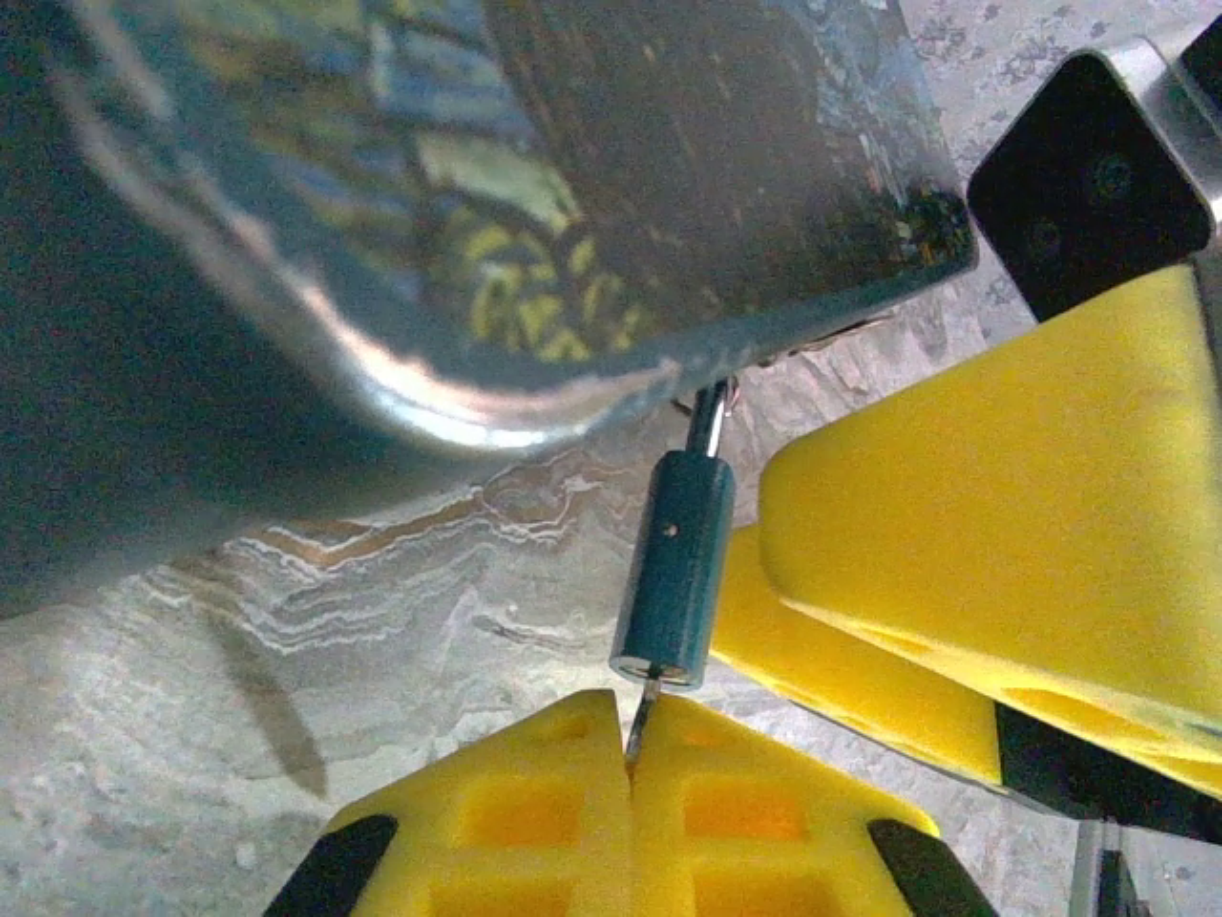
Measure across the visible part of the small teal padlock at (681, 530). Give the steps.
Real size ≈ 1.1 cm
Edge pixels: (642, 522), (726, 540)
Size in pixels = √((726 − 642)² + (540 − 522)²) = 86 px
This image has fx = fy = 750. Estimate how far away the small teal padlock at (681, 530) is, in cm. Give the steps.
Distance = focal length × real size ÷ size in pixels = 750 × 1.1 ÷ 86 = 9.6 cm
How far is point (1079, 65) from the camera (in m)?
0.13
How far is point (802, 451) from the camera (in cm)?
7.5
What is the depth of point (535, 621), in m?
0.13
